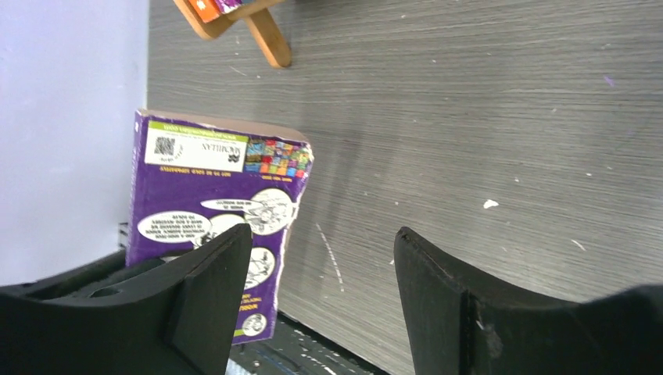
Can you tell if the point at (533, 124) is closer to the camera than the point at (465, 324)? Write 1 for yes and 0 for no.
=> 0
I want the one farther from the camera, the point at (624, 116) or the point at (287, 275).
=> The point at (287, 275)
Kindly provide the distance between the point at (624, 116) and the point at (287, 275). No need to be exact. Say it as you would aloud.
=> Thirty-five centimetres
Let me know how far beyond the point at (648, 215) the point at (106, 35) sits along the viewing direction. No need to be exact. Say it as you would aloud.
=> Forty centimetres
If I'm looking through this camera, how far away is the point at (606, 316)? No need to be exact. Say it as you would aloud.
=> Four centimetres
